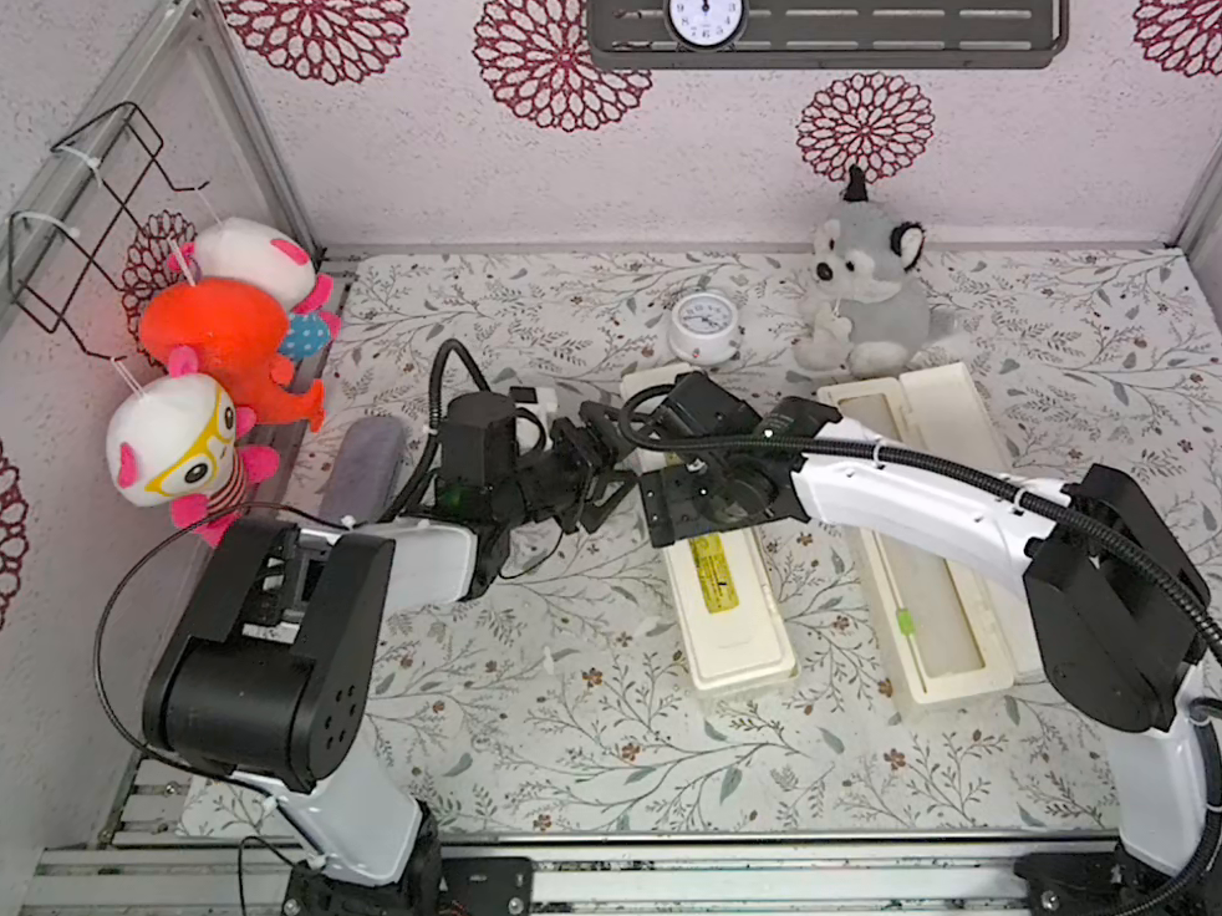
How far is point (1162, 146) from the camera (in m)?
1.18
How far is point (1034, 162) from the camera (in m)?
1.19
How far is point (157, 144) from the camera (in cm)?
87.4
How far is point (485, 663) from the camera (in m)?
0.89
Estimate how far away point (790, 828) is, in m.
0.80
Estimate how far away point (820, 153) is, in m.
1.18
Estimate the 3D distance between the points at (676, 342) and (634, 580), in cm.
30.1
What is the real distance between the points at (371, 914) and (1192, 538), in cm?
84.0
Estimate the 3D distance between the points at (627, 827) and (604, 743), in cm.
7.2
